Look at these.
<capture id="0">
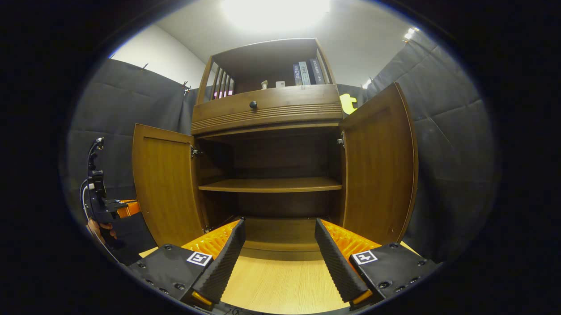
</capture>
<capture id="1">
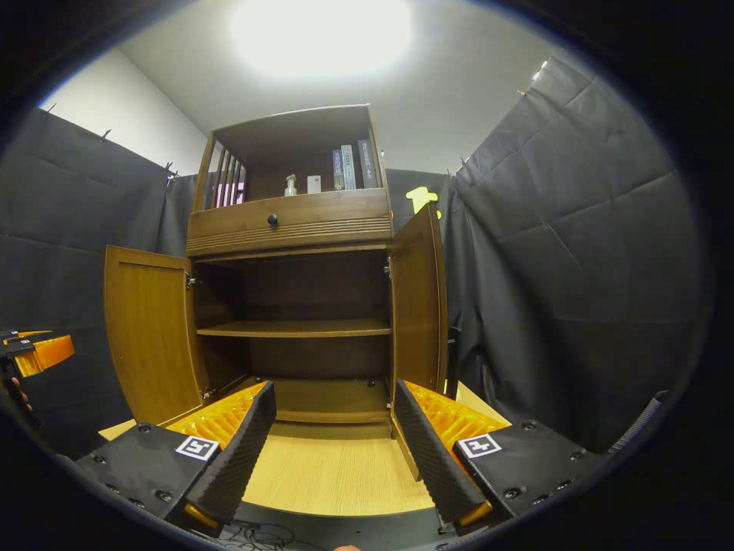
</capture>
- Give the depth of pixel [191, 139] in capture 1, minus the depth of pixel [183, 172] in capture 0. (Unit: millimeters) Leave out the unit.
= 992
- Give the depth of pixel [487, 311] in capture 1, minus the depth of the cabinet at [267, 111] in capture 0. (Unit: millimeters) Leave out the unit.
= 704
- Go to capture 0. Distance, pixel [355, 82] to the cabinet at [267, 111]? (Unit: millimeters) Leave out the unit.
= 1550
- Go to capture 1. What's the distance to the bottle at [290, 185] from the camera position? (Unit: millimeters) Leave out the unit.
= 829
